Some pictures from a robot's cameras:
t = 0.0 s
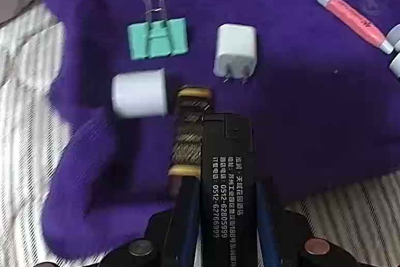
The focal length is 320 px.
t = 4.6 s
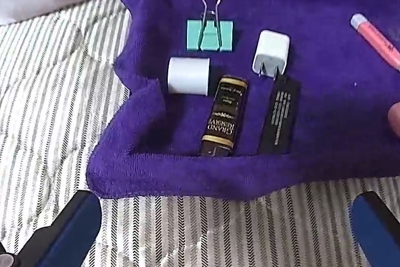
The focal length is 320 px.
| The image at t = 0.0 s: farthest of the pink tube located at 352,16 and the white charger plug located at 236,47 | the pink tube |
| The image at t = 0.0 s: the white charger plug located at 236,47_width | 3 cm |
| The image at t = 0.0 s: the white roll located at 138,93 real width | 3 cm |
